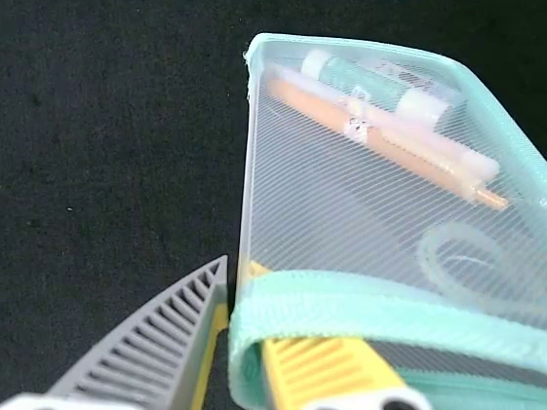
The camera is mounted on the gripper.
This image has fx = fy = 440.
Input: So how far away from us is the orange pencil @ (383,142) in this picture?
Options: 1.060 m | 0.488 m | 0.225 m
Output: 0.225 m
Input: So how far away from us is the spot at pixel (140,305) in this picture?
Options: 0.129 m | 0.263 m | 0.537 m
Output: 0.263 m
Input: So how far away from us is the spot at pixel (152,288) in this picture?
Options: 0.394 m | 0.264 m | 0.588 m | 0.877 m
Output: 0.264 m
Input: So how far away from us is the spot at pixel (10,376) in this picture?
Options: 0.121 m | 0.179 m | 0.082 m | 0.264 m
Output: 0.264 m
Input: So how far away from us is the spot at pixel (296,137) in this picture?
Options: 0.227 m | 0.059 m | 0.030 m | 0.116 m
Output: 0.227 m
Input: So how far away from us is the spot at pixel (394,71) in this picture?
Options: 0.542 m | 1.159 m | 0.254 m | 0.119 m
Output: 0.254 m
